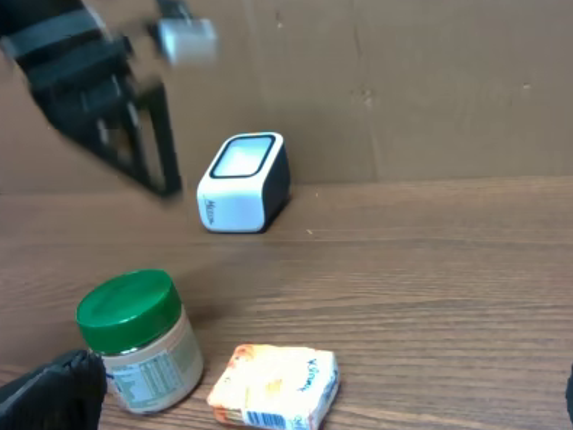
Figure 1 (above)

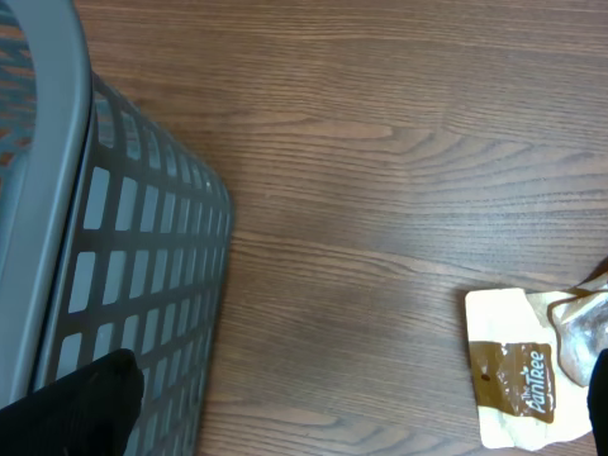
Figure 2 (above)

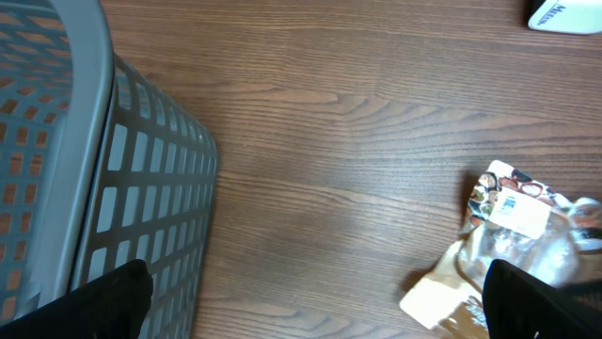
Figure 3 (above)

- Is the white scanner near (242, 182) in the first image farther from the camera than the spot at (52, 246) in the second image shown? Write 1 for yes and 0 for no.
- 1
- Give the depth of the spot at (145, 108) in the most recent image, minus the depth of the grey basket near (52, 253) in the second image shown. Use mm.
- 57 millimeters
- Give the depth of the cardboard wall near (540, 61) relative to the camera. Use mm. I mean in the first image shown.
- 499 millimeters
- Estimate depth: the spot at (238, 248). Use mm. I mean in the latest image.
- 407 millimeters
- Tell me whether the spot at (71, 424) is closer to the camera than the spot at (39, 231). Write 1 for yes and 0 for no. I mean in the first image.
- 1
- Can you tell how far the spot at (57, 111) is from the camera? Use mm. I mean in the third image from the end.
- 295 millimeters
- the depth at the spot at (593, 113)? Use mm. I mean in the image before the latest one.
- 357 millimeters
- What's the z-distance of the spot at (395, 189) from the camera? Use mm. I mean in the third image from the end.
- 610 millimeters
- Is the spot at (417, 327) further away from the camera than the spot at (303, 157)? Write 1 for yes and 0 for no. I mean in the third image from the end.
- 0
